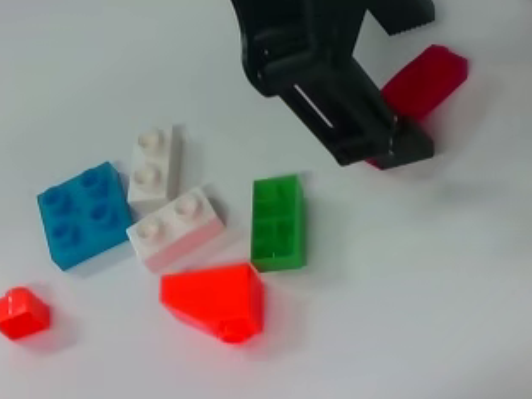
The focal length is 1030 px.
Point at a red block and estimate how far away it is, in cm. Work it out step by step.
Location: (17, 314)
Endpoints: (7, 294), (31, 333)
Span in pixels = sqrt((31 - 7)^2 + (333 - 294)^2) = 46 px
Actual span: about 1.7 cm
Depth = focal length * actual span / span in pixels = 1030 * 1.7 / 46 = 38.1 cm
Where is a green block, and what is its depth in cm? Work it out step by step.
Location: (278, 195)
Endpoints: (278, 178), (278, 270)
Span in pixels = 270 - 178 = 92 px
Actual span: about 3.2 cm
Depth = focal length * actual span / span in pixels = 1030 * 3.2 / 92 = 35.8 cm
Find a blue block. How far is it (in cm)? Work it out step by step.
Location: (86, 212)
Endpoints: (46, 234), (123, 198)
Span in pixels = sqrt((123 - 46)^2 + (234 - 198)^2) = 85 px
Actual span: about 3.1 cm
Depth = focal length * actual span / span in pixels = 1030 * 3.1 / 85 = 37.6 cm
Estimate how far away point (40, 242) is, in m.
0.391
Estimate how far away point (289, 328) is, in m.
0.336
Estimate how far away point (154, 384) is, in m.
0.343
